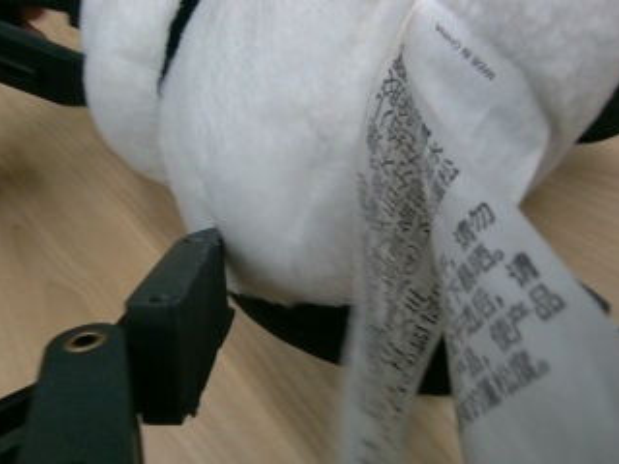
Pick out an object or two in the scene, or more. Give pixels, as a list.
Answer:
- printed care label (451, 290)

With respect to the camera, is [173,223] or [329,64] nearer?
[329,64]

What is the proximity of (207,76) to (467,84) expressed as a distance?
0.233ft

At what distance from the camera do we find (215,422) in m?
0.166

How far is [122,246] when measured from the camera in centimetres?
22.7

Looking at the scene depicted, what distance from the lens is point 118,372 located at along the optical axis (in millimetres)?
60

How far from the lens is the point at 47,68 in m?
0.169

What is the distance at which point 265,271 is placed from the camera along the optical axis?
0.107 meters

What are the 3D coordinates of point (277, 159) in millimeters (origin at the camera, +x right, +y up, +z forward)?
(-8, 18, 105)

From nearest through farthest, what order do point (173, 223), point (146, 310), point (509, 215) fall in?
point (509, 215) < point (146, 310) < point (173, 223)

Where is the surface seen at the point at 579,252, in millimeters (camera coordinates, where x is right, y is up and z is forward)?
(107, -8, 166)

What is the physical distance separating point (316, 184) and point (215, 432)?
0.117 m

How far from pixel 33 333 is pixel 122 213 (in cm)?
7.6

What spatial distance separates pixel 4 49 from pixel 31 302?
0.127 meters

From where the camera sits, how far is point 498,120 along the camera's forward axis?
0.080 metres

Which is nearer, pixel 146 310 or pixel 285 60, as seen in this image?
pixel 146 310

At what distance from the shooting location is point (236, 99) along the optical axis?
0.110 meters

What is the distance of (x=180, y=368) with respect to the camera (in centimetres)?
7.2
